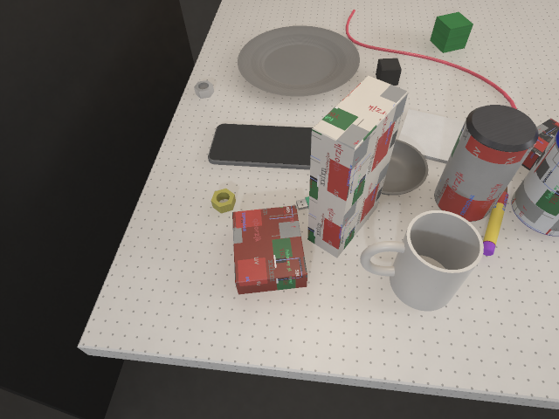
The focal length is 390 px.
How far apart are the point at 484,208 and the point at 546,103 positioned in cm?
26.7

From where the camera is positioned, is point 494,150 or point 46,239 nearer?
point 494,150

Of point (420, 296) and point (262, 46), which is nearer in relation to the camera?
point (420, 296)

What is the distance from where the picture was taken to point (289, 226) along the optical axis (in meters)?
0.432

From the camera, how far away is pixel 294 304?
409mm

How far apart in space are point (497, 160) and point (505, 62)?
0.365m

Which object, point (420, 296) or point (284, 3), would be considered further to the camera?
point (284, 3)

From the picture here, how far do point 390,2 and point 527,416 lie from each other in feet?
3.079

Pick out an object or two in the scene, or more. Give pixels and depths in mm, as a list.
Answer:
- plate (298, 60): 660 mm
- mug (438, 249): 412 mm
- phone (261, 146): 537 mm
- block (389, 71): 595 mm

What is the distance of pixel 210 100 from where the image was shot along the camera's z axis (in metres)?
0.612

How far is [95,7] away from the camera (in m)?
0.763

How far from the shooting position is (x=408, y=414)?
2.931 ft

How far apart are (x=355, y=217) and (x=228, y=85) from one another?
342 millimetres

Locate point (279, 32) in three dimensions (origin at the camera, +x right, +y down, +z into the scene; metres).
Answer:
(0.001, -0.312, 0.697)

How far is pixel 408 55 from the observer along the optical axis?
662mm

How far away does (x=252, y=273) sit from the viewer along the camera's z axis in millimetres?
399

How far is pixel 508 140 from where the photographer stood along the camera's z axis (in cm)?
36.8

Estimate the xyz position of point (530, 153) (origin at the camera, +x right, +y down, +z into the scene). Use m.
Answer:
(0.312, -0.070, 0.490)
